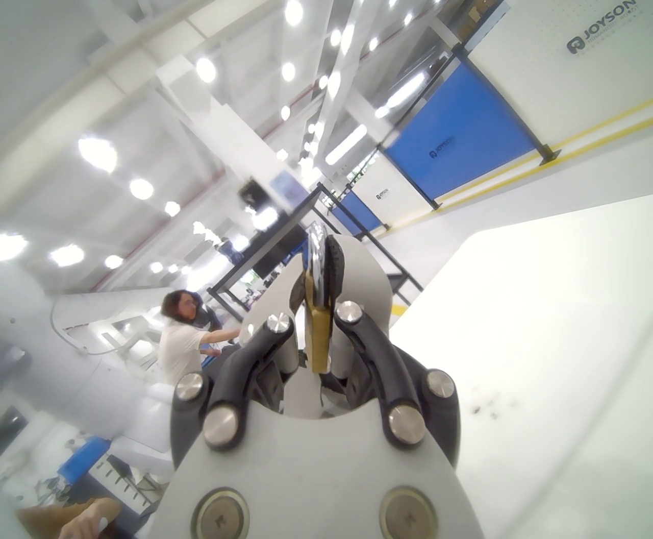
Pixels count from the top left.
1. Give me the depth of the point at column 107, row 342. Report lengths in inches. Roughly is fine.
~192 inches
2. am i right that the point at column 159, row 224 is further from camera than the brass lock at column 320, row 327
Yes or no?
yes
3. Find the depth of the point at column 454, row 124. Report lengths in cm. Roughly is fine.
~230 centimeters
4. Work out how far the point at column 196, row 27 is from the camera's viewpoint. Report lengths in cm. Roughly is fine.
~227 centimeters
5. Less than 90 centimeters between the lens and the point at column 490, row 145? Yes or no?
no
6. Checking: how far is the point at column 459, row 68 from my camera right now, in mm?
~1893 millimeters
